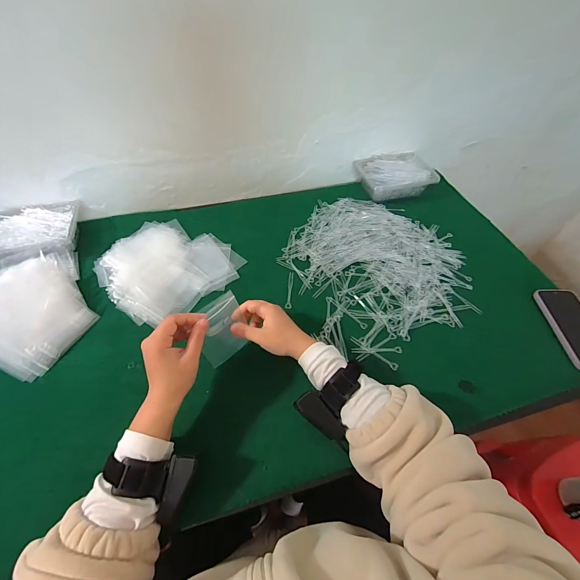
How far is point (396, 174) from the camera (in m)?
0.71
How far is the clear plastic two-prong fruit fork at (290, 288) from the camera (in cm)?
56.7
